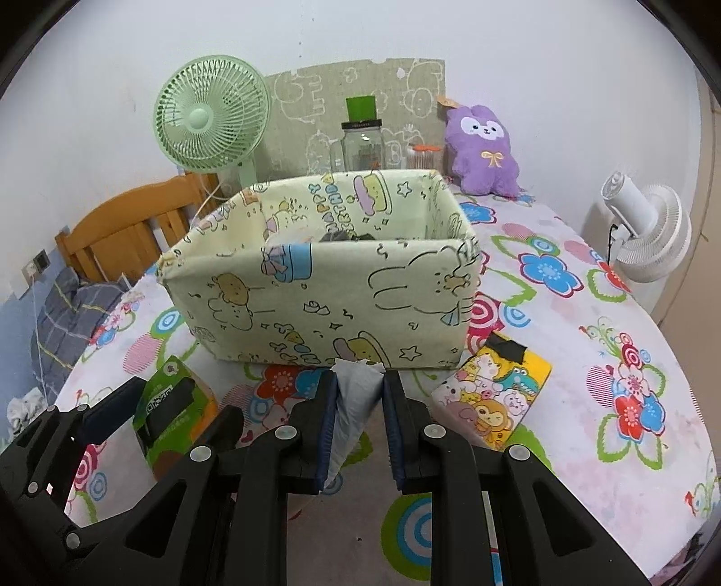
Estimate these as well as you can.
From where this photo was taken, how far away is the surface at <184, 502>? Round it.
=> The camera is 4cm from the surface at <184, 502>.
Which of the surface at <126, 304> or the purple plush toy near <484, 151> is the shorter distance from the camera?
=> I'd say the surface at <126, 304>.
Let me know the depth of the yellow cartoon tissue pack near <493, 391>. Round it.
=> Its depth is about 14cm.
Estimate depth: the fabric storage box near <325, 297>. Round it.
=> That's 15cm.
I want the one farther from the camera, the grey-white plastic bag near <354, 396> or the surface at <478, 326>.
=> The surface at <478, 326> is deeper.
